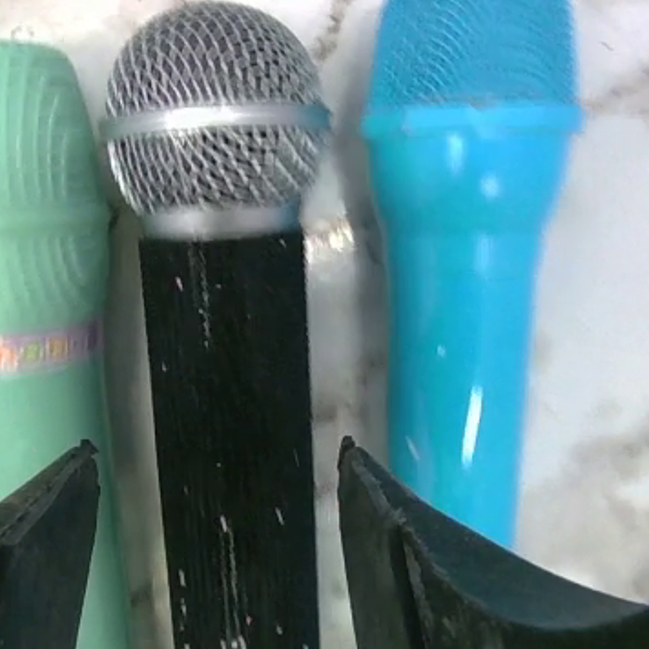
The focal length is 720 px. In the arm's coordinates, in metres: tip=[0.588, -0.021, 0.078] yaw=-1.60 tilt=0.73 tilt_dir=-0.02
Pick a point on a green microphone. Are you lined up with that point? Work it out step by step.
Green microphone: pixel (10, 208)
Where the gripper would land, going straight down: (220, 451)
Error right in the picture ≈ -0.043 m
Error up in the picture ≈ 0.053 m
Picture right, in the arm's axes = (cos(yaw), sin(yaw)) = (cos(-1.60), sin(-1.60)) = (-0.029, -1.000)
Picture up, in the arm's axes = (-sin(yaw), cos(yaw)) = (1.000, -0.029)
Move = error right × picture right + error up × picture up = -0.043 × (-0.029, -1.000) + 0.053 × (1.000, -0.029) = (0.054, 0.041) m
Target = tip + move = (0.588, -0.021) + (0.054, 0.041) = (0.642, 0.020) m
Length of the move = √(0.054² + 0.041²) = 0.068 m
Lined up (within 0.02 m)? 0.068 ≥ 0.02, so no
